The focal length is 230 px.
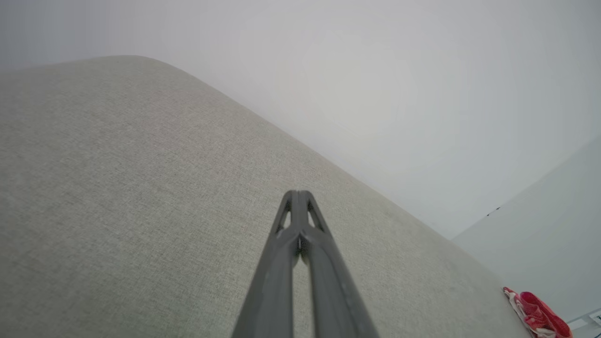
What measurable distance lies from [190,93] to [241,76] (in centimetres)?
22.8

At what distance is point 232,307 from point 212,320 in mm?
17

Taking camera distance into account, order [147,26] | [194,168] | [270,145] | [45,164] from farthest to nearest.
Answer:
[147,26], [270,145], [194,168], [45,164]

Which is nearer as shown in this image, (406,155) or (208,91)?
(208,91)

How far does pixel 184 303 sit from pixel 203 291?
0.01 meters

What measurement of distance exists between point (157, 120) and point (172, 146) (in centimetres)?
4.9

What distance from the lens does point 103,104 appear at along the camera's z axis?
25.6 centimetres

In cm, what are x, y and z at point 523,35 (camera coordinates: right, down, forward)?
(47.4, -26.9, 46.1)

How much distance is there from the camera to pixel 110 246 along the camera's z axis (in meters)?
0.16

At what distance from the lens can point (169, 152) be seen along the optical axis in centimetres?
24.9

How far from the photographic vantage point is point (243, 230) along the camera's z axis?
0.739 feet

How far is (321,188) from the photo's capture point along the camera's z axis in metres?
0.34

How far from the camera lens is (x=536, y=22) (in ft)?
1.46

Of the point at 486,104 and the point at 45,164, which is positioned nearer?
the point at 45,164

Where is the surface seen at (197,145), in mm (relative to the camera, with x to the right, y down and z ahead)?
(-125, -20, 279)

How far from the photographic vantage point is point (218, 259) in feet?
0.64

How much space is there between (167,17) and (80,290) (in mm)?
582

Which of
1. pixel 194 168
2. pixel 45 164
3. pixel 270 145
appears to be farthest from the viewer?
pixel 270 145

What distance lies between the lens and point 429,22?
0.48 meters

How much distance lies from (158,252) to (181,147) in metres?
0.13

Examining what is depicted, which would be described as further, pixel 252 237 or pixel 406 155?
pixel 406 155

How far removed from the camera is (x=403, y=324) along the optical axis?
0.782ft

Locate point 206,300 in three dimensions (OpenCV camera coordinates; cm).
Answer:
(-7.1, 10.6, 17.2)
